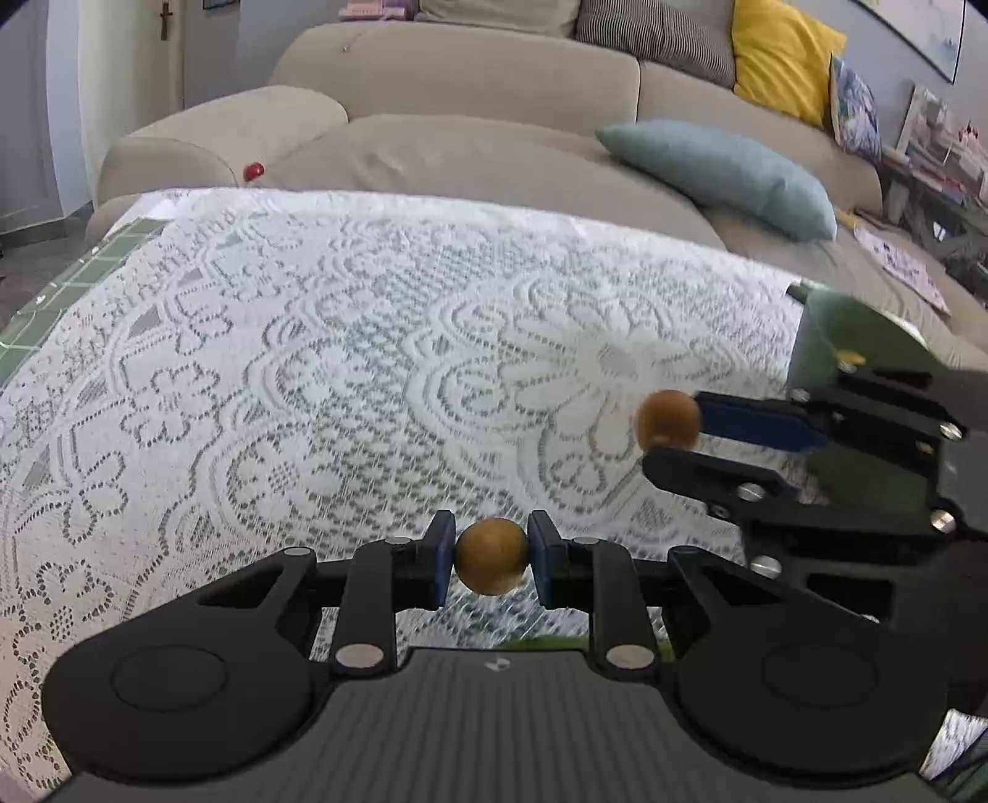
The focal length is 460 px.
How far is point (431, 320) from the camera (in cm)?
29.6
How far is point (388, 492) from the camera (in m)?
0.200
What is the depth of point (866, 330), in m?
0.279
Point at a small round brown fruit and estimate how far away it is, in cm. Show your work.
Position in the image: (493, 554)
Edges: (491, 517), (491, 596)
Size in pixels = 596 - 517 = 79 px
Physical size ≈ 2.4 cm
Distance from the camera = focal length * physical size / size in pixels = 460 * 2.4 / 79 = 14.0 cm
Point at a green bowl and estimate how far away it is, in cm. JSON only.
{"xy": [865, 334], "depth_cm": 28.1}
